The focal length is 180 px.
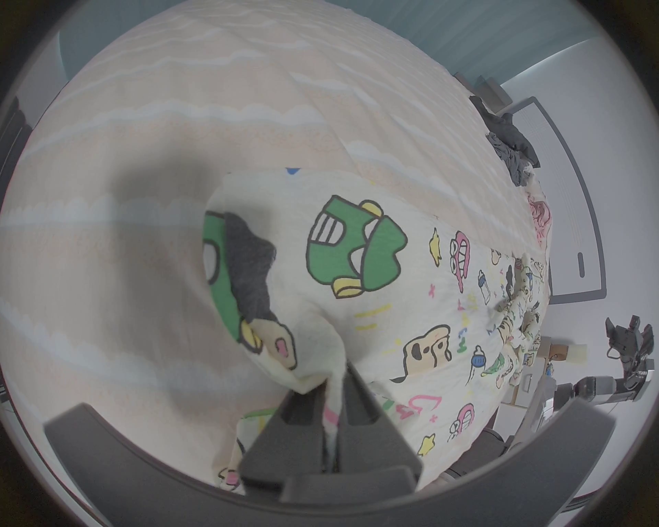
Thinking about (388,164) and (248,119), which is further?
(388,164)

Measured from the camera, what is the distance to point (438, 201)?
0.487ft

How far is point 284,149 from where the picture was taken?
9.3cm

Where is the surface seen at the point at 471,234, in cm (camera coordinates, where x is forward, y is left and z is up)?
(17.0, -16.3, 3.3)

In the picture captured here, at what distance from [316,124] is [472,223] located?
201 millimetres

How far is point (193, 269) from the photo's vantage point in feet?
0.22

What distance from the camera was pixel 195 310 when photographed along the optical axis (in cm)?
6.6

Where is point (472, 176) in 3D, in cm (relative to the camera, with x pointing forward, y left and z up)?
(21.1, -22.0, 13.4)

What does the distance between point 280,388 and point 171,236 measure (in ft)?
0.29

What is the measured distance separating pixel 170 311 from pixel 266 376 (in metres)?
0.05

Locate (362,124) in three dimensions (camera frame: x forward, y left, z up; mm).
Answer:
(125, -28, 118)

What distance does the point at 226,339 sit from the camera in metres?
0.07

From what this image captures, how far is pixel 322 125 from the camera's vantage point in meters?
0.10

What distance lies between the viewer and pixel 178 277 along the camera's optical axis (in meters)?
0.07

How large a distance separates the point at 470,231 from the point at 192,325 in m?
0.26

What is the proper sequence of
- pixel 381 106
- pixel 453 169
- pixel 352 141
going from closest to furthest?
pixel 352 141, pixel 381 106, pixel 453 169

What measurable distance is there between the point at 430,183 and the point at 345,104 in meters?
0.11

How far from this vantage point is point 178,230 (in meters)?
0.07

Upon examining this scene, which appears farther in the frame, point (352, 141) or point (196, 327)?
point (352, 141)

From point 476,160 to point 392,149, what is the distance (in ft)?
0.89

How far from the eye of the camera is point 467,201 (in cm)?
18.2

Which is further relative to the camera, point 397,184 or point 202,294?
point 397,184

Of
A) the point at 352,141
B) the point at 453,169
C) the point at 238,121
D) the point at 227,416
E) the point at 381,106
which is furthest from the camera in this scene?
the point at 453,169
